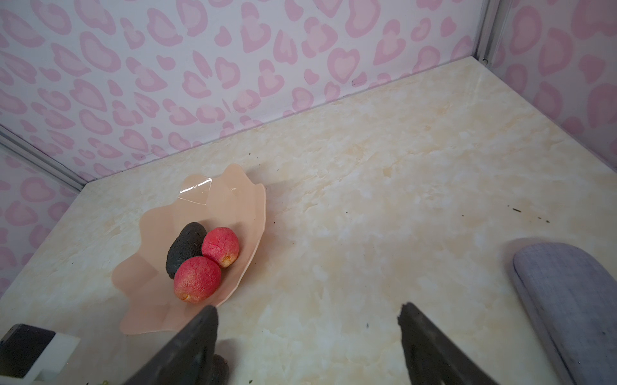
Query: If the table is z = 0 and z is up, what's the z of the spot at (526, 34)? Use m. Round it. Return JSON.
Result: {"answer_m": 0.03}
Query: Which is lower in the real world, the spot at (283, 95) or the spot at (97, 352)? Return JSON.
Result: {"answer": "spot at (97, 352)"}
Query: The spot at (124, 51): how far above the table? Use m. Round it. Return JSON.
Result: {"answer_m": 0.23}
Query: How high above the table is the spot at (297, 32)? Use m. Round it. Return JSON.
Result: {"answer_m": 0.14}
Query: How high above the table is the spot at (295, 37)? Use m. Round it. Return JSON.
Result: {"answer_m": 0.14}
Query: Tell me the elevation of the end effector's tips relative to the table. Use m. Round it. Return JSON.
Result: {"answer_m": 0.19}
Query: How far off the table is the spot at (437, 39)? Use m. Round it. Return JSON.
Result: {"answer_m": 0.04}
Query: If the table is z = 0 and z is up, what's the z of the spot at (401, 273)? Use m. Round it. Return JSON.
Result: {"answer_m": 0.00}
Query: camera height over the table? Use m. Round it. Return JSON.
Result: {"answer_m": 0.29}
